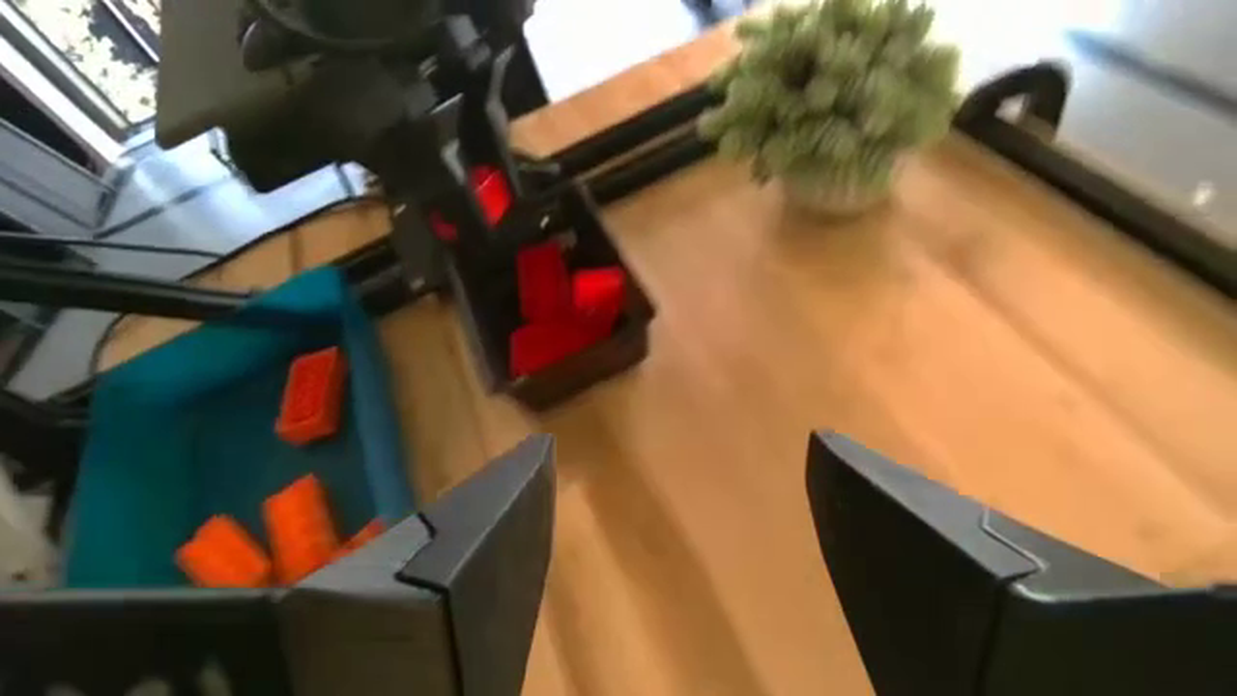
Input: After a vertical flip (top swapped with bottom), which half of the image would the part of the blue tray located at x=186, y=461 be in, left or right?
Output: left
Input: To get the orange-red block located at x=306, y=424 more centred, should the arm rotate the camera a bit right?
Output: no
